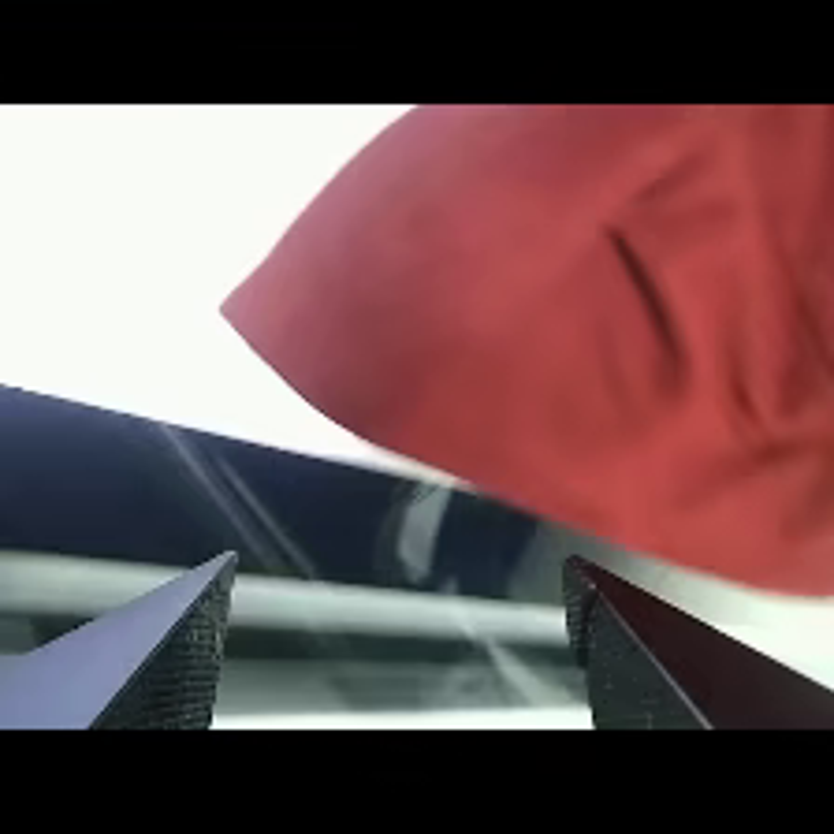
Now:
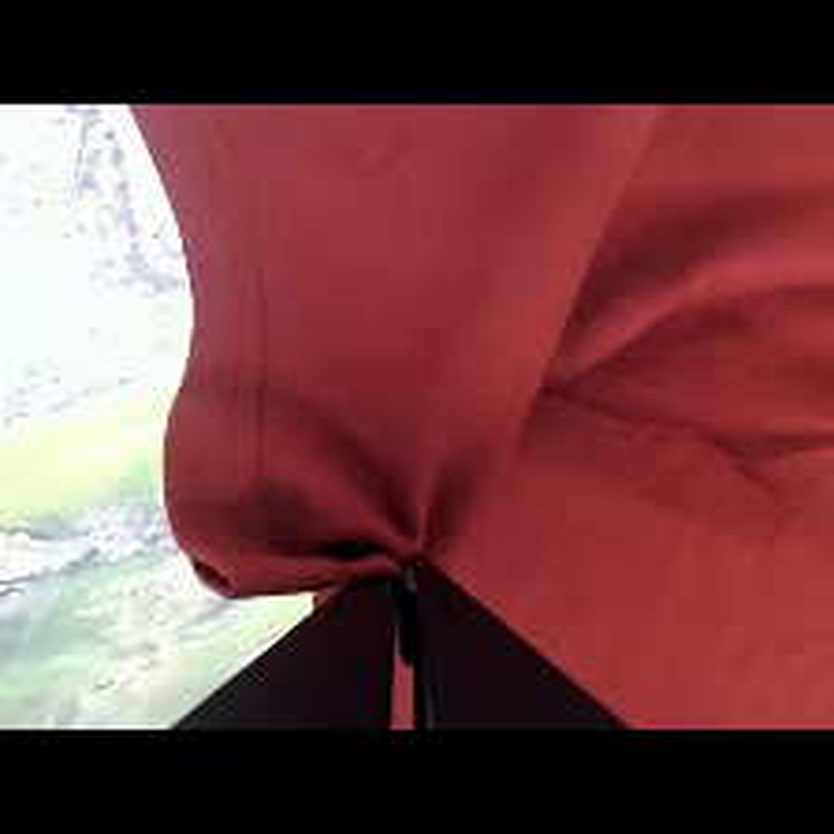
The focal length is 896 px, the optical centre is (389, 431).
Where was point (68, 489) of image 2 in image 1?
out of view
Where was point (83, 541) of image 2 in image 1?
out of view
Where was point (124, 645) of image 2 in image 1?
out of view
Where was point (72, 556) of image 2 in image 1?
out of view
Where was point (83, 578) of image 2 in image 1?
out of view
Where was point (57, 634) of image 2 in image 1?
out of view
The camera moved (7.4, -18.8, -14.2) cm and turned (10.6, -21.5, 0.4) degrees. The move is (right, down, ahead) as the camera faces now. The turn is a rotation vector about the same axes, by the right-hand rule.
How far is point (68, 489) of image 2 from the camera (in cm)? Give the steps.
In image 1: out of view, so can't triangulate
Estimated depth ≈ 26.7 cm
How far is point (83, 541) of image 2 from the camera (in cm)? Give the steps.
In image 1: out of view, so can't triangulate
Estimated depth ≈ 27.4 cm
